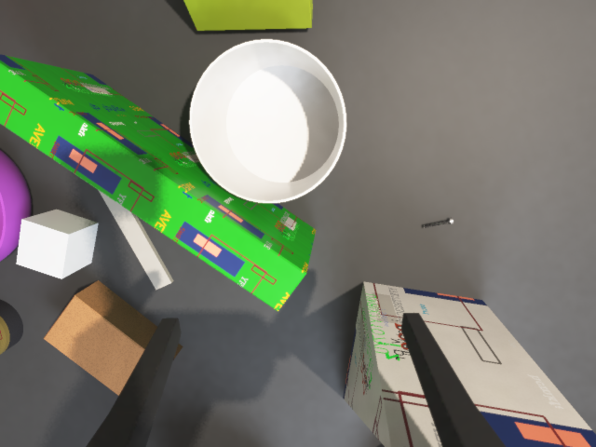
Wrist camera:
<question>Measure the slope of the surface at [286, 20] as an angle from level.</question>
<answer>61 deg.</answer>
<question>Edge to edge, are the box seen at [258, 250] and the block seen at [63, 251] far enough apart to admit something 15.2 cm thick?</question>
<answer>No.</answer>
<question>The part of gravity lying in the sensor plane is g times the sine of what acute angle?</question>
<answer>15 deg.</answer>
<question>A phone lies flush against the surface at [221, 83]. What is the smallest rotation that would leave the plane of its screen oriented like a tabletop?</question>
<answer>88 deg.</answer>
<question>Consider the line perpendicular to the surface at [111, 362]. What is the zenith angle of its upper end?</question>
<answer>0 deg.</answer>
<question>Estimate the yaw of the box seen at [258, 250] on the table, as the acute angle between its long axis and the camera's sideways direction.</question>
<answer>34 deg.</answer>
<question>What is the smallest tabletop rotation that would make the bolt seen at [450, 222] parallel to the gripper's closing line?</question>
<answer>13 deg.</answer>
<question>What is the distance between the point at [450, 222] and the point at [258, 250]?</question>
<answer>15.4 cm.</answer>
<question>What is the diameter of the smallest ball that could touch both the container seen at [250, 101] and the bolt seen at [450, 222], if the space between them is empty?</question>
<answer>8.4 cm.</answer>
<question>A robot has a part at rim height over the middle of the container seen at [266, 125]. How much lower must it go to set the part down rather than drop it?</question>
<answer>6.3 cm.</answer>
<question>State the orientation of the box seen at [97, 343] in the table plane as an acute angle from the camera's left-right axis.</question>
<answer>40 deg.</answer>
